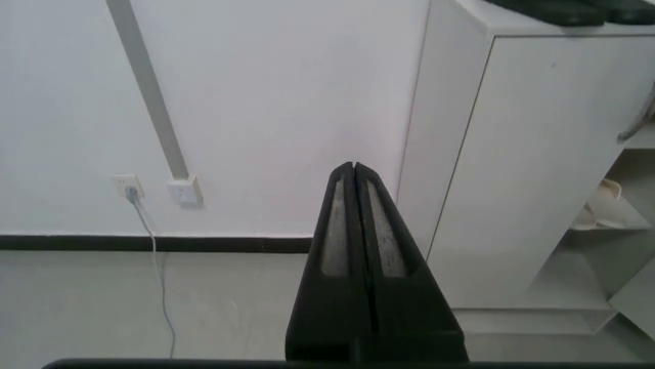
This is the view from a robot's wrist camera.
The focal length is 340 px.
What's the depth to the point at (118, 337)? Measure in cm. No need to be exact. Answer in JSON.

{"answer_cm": 88}

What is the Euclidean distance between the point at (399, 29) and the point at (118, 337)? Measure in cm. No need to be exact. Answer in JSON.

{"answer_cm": 101}

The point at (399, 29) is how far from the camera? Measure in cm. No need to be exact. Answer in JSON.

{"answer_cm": 65}

